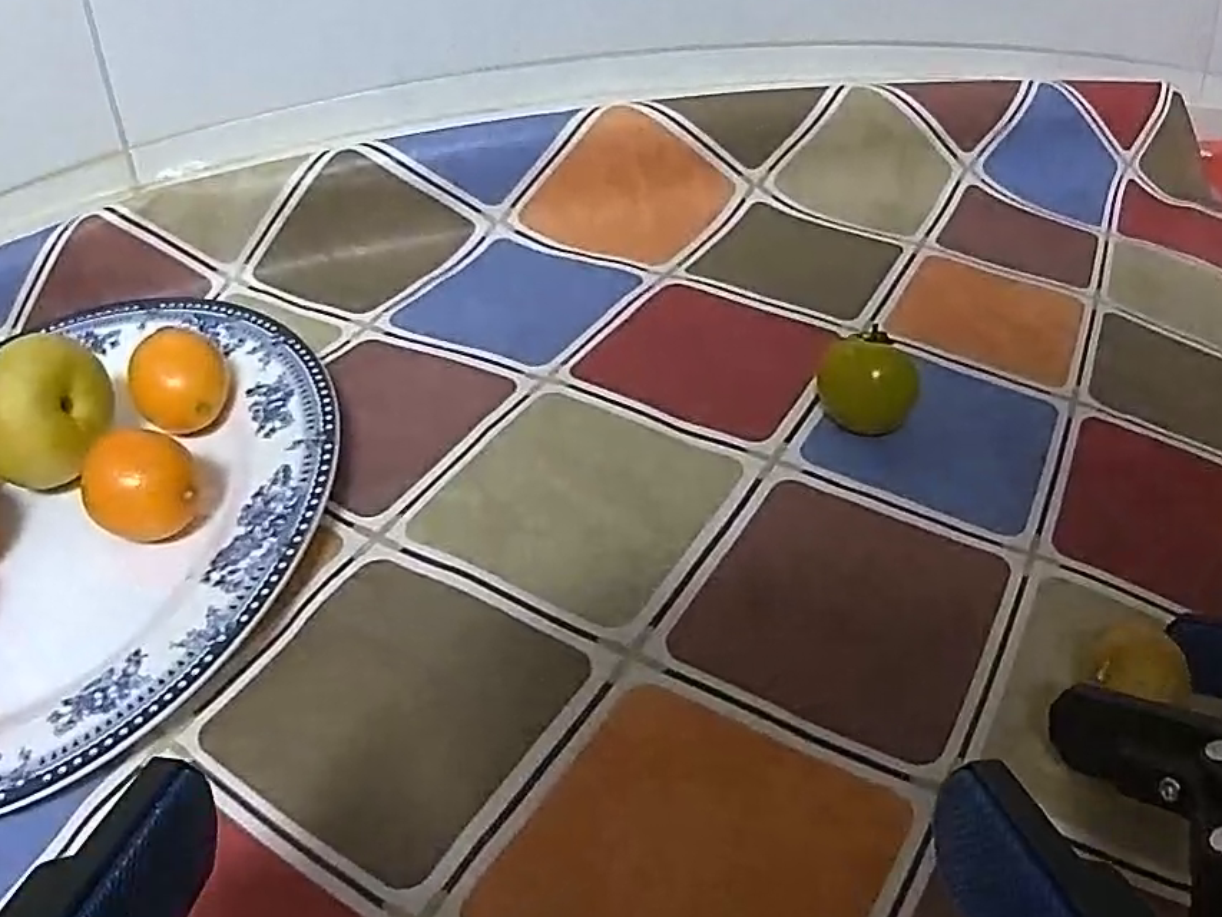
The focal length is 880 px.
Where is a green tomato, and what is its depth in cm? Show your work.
Position in the image: (867, 380)
Opposite edges: (825, 351), (906, 417)
Apparent size = √((906 - 825)² + (417 - 351)²) = 104 px
Actual size ≈ 2.9 cm
Distance = focal length · actual size / apparent size = 880 · 2.9 / 104 = 24.5 cm
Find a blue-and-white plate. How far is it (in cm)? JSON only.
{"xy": [86, 639], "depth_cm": 20.2}
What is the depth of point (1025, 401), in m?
0.25
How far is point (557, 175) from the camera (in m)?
0.33
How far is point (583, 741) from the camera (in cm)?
17.9
